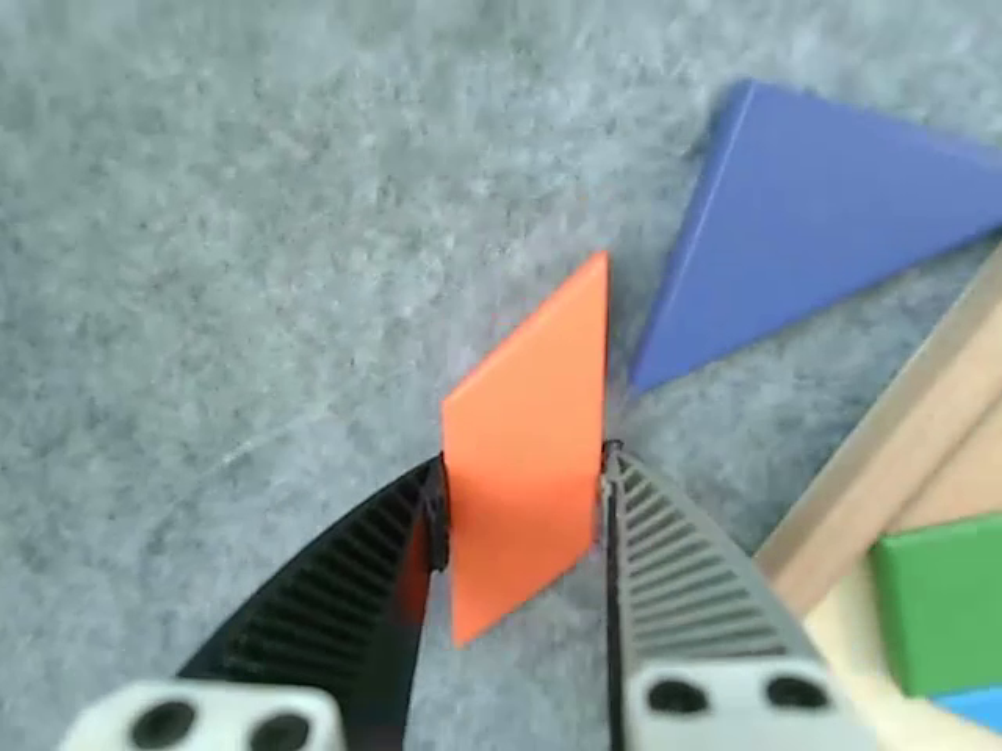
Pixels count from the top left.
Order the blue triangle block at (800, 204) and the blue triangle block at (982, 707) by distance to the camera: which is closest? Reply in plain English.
The blue triangle block at (800, 204) is nearer the lens.
